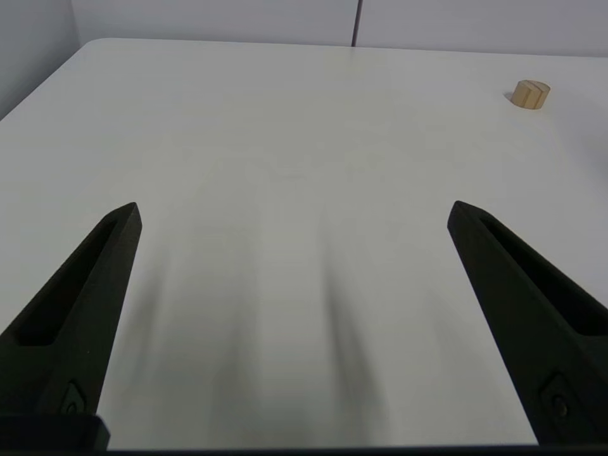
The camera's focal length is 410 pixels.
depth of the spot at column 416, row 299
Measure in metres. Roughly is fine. 0.25 m, roughly.
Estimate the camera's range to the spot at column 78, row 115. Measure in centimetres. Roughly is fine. The spot at column 78, row 115 sits about 39 cm away.
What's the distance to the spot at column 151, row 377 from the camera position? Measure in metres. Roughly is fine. Maybe 0.19 m.
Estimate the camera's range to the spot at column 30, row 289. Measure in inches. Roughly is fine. Around 9 in.
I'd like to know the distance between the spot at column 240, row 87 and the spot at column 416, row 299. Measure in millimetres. roughly 326 mm
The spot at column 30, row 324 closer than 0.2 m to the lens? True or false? True.
